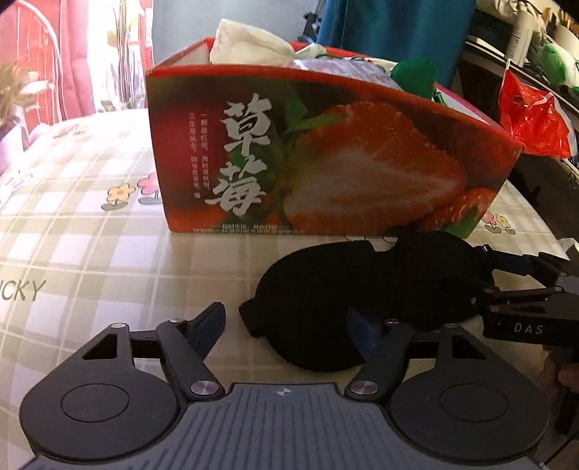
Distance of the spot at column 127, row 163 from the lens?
Around 26.7 cm.
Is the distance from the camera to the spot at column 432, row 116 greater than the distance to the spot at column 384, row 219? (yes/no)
No.
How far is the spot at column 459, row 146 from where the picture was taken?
Around 16.6 cm.
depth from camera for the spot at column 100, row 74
Around 46.1 cm.
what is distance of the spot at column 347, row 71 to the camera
Around 19.1 cm.
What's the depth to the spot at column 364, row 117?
Around 14.9 cm.
